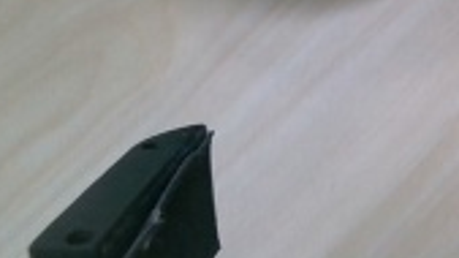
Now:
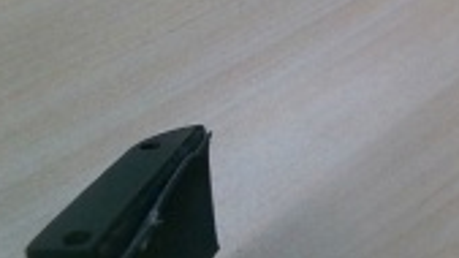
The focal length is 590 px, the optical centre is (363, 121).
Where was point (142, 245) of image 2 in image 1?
on the gripper
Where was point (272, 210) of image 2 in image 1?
out of view
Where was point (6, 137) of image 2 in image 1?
out of view
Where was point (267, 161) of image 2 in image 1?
out of view
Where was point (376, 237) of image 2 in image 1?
out of view
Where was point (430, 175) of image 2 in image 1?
out of view
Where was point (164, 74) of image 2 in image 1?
out of view
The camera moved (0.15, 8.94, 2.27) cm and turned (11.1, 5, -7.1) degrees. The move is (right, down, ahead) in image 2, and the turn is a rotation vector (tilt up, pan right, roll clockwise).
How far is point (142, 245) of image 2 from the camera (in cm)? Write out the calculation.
In image 1: it moves with the camera, so can't triangulate
Estimated depth ≈ 7.2 cm
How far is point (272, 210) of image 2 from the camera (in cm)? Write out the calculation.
In image 1: out of view, so can't triangulate
Estimated depth ≈ 13.8 cm
